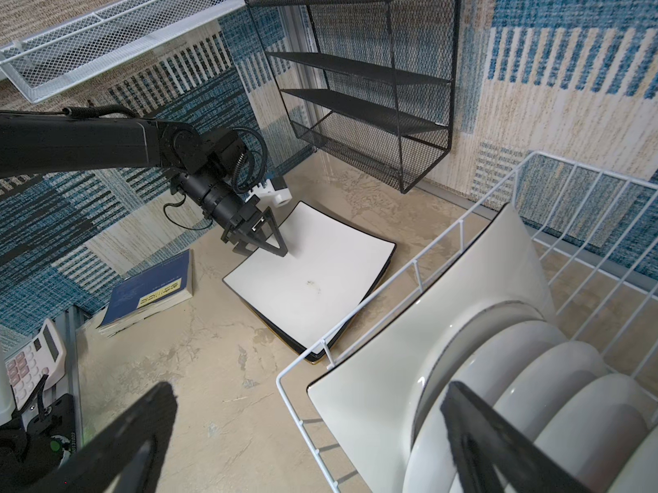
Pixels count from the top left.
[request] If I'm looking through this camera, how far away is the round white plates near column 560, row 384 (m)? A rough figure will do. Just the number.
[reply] 0.19
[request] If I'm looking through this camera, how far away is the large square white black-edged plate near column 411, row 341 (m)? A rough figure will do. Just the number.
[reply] 0.19
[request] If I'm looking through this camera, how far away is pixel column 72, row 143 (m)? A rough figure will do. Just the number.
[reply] 0.28
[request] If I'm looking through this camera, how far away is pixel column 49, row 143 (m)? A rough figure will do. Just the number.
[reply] 0.26
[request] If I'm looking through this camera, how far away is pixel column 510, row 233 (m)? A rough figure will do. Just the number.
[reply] 0.23
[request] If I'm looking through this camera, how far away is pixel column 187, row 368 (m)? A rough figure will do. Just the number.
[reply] 0.44
